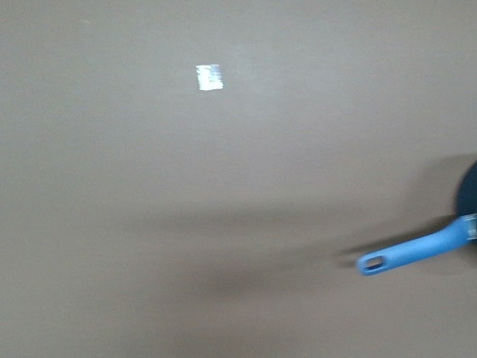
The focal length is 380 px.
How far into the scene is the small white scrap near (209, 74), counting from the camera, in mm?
That's 495 mm.
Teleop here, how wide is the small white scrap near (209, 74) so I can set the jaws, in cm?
3.1 cm or so.
